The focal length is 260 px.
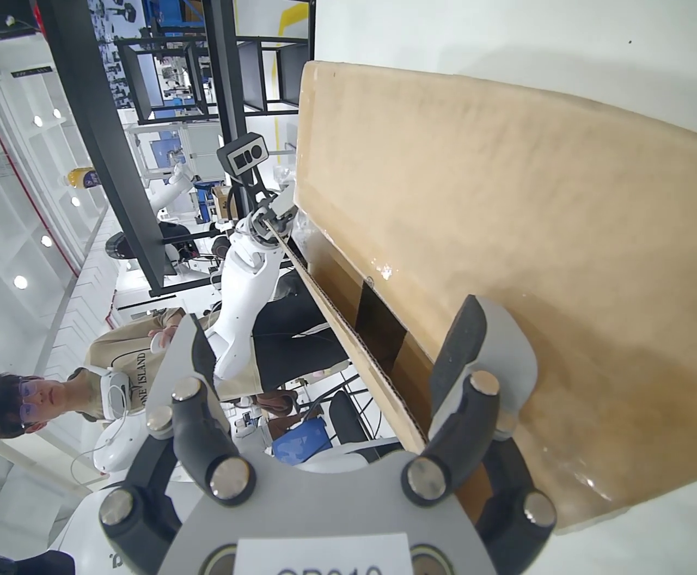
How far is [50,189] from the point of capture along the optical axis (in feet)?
12.611

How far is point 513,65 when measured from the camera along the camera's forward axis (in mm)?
211

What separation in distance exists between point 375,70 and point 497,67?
168 millimetres

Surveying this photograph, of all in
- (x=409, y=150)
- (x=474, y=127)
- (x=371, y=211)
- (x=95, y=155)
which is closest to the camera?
(x=474, y=127)

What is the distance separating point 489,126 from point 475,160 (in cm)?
1.2

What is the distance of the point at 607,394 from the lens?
0.069m

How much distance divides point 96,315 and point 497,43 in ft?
18.136

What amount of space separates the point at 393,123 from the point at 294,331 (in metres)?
0.681

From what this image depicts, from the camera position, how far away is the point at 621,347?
66 mm

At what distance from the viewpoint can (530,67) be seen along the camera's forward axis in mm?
200

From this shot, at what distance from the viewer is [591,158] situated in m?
0.066

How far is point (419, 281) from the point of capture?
0.455ft

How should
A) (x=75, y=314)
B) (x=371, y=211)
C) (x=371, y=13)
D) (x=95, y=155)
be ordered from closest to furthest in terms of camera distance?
(x=371, y=211)
(x=371, y=13)
(x=95, y=155)
(x=75, y=314)

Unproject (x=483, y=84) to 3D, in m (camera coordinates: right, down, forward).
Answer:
(0.053, -0.074, 0.091)

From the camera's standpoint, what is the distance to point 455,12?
241 millimetres

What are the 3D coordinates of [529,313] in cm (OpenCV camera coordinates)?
(6.5, 1.0, 8.9)

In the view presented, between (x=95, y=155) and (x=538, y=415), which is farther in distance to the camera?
(x=95, y=155)

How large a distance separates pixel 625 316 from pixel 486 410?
0.149 feet

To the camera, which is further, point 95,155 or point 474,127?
point 95,155

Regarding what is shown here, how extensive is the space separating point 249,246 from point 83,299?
512.8 cm

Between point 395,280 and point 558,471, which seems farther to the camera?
point 395,280

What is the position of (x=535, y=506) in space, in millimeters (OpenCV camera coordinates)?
(45, 51, 56)

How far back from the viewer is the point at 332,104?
0.625 ft
